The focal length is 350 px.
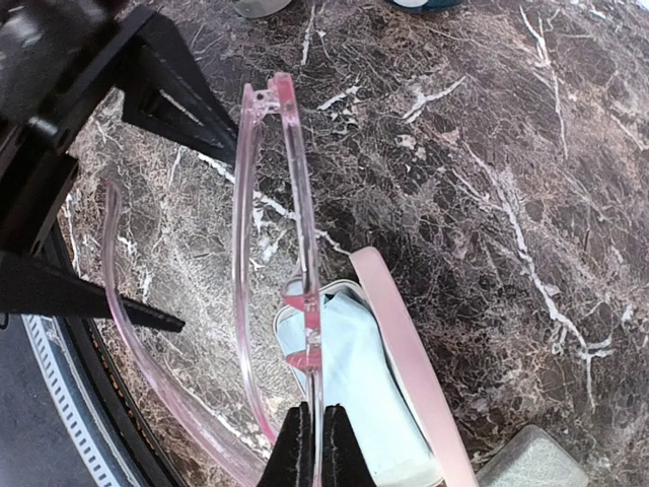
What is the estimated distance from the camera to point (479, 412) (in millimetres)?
207

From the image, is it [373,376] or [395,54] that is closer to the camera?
[373,376]

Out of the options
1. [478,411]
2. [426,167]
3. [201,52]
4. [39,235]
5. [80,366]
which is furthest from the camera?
[201,52]

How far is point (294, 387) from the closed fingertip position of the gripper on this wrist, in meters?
0.159

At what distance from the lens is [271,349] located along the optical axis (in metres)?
0.252

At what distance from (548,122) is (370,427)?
0.273 m

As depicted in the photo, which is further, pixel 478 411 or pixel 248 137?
pixel 478 411

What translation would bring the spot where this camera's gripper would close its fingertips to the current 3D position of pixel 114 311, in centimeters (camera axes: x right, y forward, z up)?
(-6.9, 1.1, 2.9)

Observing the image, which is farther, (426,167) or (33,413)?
(33,413)

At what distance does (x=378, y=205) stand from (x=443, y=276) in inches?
2.74

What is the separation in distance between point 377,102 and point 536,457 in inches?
11.26

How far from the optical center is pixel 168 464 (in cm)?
25.5

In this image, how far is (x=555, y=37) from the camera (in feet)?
0.773

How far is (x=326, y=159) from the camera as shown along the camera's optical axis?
10.55 inches

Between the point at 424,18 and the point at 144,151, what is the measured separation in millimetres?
306

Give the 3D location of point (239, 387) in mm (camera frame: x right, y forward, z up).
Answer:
(-59, 252, -111)

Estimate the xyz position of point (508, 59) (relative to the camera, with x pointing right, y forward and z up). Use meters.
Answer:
(0.171, 0.244, 0.163)

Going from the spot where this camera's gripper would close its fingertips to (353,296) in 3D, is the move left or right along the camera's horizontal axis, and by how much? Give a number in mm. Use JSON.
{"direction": "right", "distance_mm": 26}

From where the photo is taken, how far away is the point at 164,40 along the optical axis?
0.115 meters

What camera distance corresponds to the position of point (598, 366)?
0.188 metres

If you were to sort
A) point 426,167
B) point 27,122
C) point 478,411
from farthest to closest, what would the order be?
point 426,167 → point 478,411 → point 27,122

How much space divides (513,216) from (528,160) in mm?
48

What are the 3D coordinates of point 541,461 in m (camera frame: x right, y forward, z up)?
(0.144, 0.160, -0.138)

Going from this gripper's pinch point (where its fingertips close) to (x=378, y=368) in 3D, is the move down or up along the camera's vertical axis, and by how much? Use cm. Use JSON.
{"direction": "down", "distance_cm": 3.1}

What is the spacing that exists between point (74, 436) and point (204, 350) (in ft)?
0.724

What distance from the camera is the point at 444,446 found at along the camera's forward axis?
0.137 meters

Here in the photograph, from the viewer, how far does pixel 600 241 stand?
20.3 centimetres
